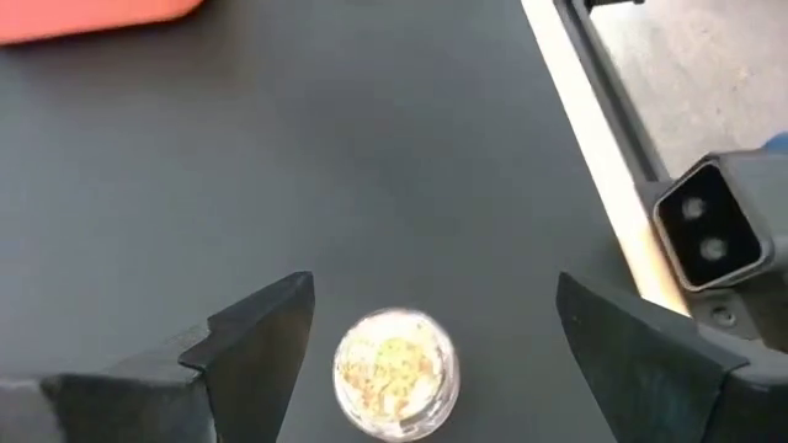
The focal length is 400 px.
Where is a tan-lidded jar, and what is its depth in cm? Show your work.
Position in the image: (395, 357)
Edge pixels: (334, 375), (458, 375)
Span in pixels = 458 - 334 = 124 px
Actual span ≈ 3.8 cm
Distance from the camera = focal length × actual span / span in pixels = 400 × 3.8 / 124 = 12.3 cm
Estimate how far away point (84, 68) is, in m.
0.287
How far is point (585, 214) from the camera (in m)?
0.197
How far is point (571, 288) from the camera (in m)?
0.096
